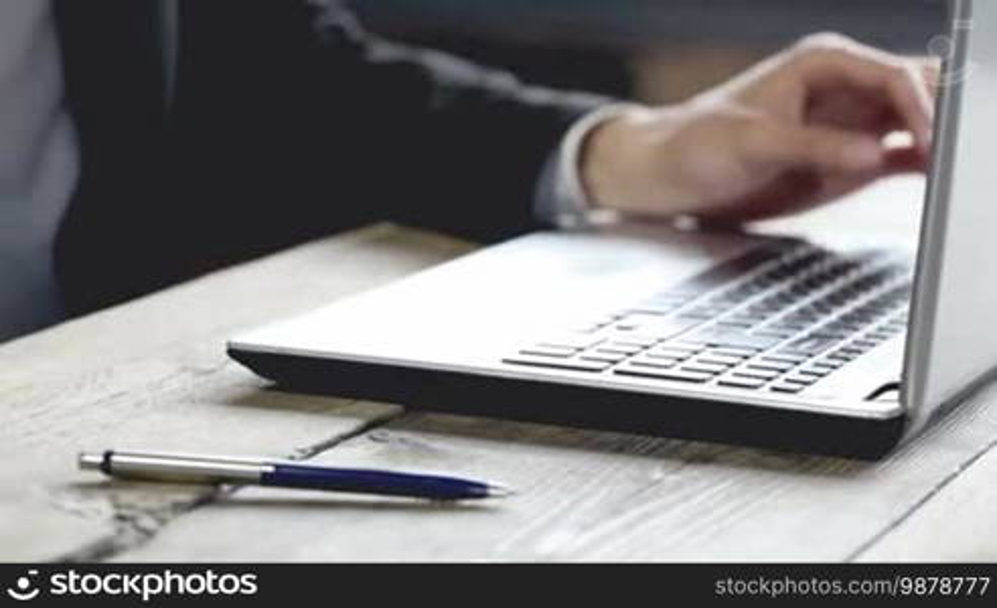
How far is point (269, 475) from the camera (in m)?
1.33
